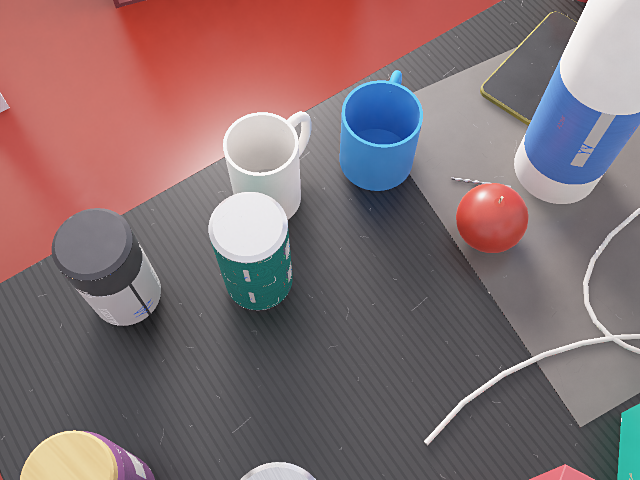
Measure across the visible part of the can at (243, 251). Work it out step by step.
Actual span ≈ 6.3 cm
Edges: (215, 254), (289, 247)
Span in the image = √((289 − 215)² + (254 − 247)²) = 74 px
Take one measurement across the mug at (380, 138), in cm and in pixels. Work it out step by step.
Actual span ≈ 11.0 cm
Edges: (378, 190), (383, 81)
Span in the image = √((383 − 378)² + (190 − 81)²) = 109 px
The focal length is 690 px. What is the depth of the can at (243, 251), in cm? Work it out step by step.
Distance from the camera = focal length × actual span ÷ span in the image = 690 × 6.3 ÷ 74 = 58.7 cm
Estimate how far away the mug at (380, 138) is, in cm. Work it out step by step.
Distance from the camera = focal length × actual span ÷ span in the image = 690 × 11.0 ÷ 109 = 69.6 cm
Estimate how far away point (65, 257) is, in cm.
55.6
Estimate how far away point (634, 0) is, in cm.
49.4
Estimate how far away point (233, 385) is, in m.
0.634
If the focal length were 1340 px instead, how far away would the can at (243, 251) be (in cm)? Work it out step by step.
Distance from the camera = focal length × actual span ÷ span in the image = 1340 × 6.3 ÷ 74 = 114.1 cm
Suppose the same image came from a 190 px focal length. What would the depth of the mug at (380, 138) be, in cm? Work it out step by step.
Distance from the camera = focal length × actual span ÷ span in the image = 190 × 11.0 ÷ 109 = 19.2 cm
